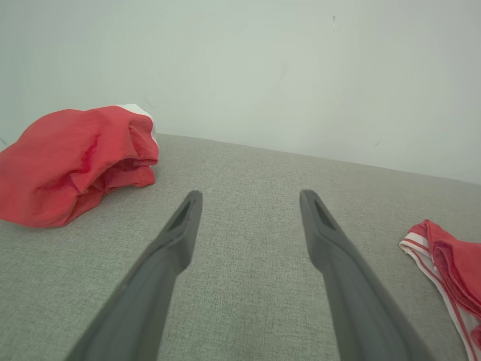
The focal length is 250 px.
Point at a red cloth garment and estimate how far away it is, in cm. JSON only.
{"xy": [84, 153], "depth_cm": 23.6}
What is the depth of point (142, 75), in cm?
56.6
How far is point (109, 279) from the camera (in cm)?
19.8
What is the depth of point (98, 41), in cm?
53.9
